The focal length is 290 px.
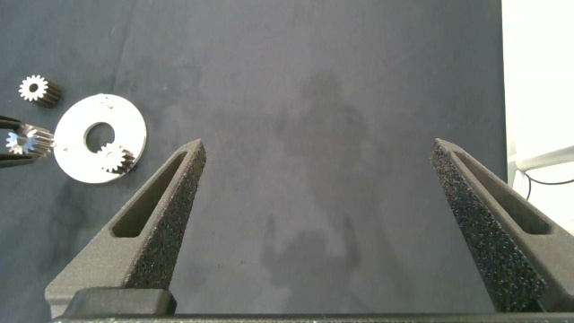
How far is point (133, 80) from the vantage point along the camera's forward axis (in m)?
0.460

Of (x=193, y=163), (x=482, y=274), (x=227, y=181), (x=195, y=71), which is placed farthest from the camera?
(x=195, y=71)

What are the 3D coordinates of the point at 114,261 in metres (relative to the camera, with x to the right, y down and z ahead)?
(-0.044, 0.025, 0.071)

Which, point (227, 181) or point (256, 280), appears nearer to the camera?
point (256, 280)

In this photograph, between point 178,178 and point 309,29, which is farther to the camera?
point 309,29

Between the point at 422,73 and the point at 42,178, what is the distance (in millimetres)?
601

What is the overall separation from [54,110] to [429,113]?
58.1cm

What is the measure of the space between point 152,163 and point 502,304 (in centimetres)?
44.4

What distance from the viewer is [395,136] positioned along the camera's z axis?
1.423 ft

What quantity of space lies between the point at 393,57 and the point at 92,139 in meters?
0.484

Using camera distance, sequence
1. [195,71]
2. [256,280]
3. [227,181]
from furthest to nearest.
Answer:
[195,71], [227,181], [256,280]

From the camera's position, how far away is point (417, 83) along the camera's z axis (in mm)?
448

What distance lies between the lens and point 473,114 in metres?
0.437

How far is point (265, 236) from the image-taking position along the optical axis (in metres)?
0.412

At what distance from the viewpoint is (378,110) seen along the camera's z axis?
441 millimetres

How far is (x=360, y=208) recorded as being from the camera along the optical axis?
0.416m

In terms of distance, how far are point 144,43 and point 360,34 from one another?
35.1 cm

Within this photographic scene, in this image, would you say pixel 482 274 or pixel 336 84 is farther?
pixel 336 84

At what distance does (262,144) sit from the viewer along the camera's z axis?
1.431ft

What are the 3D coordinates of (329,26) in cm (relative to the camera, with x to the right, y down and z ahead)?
(6.2, -21.9, 46.9)

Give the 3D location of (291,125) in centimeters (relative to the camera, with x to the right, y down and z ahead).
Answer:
(0.0, -5.5, 44.0)

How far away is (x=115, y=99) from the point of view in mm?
448

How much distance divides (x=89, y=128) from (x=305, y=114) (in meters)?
0.333
